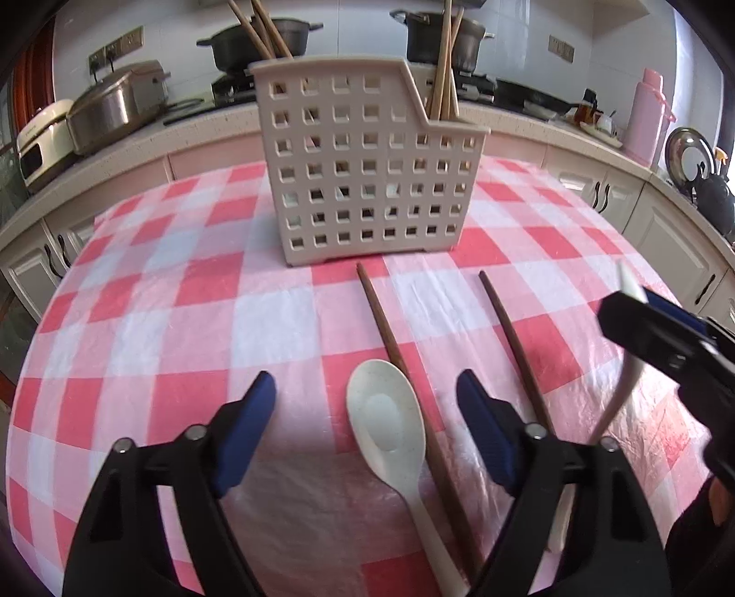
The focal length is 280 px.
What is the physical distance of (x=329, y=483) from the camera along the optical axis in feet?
0.367

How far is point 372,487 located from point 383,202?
17.0 cm

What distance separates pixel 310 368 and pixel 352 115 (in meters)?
0.146

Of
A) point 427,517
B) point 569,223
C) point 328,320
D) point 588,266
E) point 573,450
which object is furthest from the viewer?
point 569,223

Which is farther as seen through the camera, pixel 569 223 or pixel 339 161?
pixel 569 223

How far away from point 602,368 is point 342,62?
0.850 feet

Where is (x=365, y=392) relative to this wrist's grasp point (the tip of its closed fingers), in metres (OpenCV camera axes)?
(0.000, 0.006, -0.006)

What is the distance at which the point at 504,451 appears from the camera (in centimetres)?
6.8

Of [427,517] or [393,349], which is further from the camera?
[393,349]

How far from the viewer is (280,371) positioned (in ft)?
0.500

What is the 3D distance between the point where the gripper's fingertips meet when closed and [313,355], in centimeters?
4.3

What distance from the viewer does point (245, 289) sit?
7.72 inches

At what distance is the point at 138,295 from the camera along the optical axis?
0.190 m

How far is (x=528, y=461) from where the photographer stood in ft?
0.206

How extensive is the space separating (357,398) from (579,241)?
317mm

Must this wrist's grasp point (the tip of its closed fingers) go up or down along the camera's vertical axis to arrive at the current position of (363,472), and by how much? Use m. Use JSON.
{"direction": "down", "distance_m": 0.045}

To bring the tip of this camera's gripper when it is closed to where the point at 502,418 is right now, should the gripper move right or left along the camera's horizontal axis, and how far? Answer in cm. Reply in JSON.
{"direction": "right", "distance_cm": 4.5}

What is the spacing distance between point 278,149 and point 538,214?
0.311 m

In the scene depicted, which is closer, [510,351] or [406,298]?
[510,351]

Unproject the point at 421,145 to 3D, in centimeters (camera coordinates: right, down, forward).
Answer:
(3.4, -9.9, 15.8)

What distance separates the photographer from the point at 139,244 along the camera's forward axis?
24.4 centimetres

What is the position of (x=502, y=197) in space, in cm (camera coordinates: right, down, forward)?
(17.7, -13.7, 32.2)

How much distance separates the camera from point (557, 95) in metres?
0.818

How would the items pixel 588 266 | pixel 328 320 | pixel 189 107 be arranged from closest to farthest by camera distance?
pixel 328 320
pixel 588 266
pixel 189 107

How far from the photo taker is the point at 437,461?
11.9 centimetres

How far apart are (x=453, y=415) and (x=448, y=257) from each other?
13.3 cm

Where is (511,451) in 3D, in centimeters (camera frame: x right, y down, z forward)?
(4.2, 4.3, 6.7)
